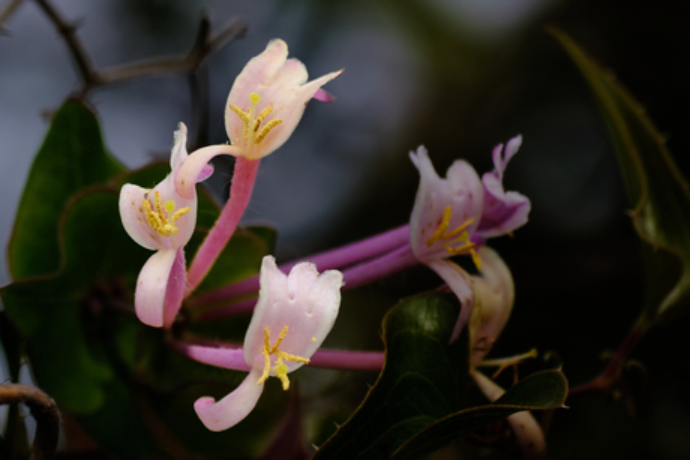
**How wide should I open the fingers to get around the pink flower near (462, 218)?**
A grasp on the pink flower near (462, 218) requires a jaw opening of about 14 mm.

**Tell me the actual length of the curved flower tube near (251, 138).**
Taking its longest dimension, the curved flower tube near (251, 138) measures about 32 mm.

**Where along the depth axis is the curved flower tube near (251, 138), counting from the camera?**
In camera coordinates, the curved flower tube near (251, 138) has a depth of 140 mm.

